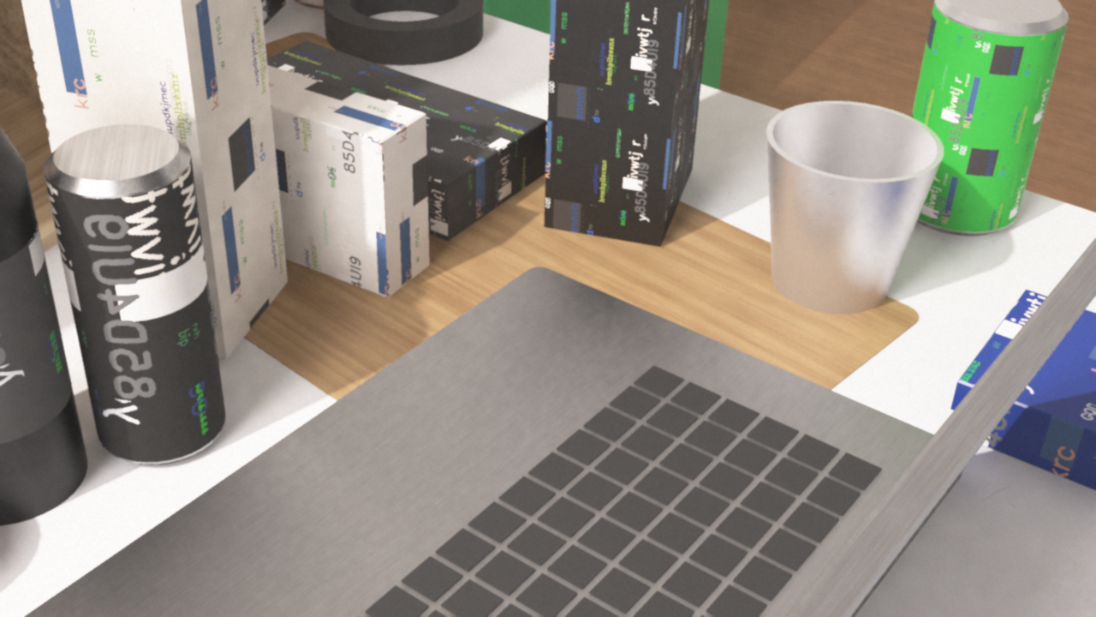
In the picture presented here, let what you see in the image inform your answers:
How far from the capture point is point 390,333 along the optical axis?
25.38 inches

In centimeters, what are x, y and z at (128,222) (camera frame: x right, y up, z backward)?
(-15.2, 3.1, -49.5)

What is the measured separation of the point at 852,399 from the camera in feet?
1.947

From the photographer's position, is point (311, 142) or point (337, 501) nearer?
point (337, 501)

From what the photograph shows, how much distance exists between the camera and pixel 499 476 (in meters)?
0.545

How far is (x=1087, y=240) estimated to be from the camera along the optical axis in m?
0.736

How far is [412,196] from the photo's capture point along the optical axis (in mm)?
658

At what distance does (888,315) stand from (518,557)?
256 mm

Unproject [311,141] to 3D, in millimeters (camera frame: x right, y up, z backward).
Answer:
(-112, 79, -644)

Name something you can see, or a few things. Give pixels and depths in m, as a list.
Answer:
- cup [840,217]: 0.629 m

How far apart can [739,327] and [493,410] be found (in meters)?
0.143

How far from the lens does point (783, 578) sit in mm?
502

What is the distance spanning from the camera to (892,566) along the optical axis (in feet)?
1.718

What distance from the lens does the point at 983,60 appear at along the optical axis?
2.222 ft

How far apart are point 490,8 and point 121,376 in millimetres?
1281

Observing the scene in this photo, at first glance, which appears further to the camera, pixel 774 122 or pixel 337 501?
pixel 774 122

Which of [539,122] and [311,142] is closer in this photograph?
[311,142]

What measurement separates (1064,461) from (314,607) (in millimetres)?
314
